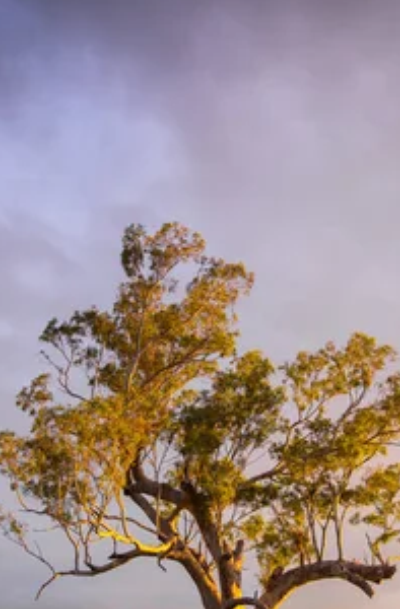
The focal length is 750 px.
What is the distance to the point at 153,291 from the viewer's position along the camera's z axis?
2968 cm

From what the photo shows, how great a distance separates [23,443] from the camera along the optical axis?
2423cm

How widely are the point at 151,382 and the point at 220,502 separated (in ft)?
17.8

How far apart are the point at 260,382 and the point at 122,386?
17.0 ft

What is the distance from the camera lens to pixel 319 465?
26.8 meters

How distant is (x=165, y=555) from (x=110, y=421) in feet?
16.5

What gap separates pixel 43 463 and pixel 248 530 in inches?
312

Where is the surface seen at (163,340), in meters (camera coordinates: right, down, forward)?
(-1.41, 1.48, 29.39)

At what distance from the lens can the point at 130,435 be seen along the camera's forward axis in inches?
947

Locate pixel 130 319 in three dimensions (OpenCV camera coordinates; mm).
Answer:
(-2674, 689, 29436)

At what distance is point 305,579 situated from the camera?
2539 centimetres

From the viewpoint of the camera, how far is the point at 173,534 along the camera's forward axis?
82.2ft

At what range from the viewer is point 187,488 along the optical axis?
2634 cm

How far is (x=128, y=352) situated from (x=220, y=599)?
9.83m

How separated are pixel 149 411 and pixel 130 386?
1.31 metres

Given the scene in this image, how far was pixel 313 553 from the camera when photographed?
87.0 feet

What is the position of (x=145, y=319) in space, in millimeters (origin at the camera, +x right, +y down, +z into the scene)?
(-2092, 679, 29017)

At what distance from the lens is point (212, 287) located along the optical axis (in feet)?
97.7
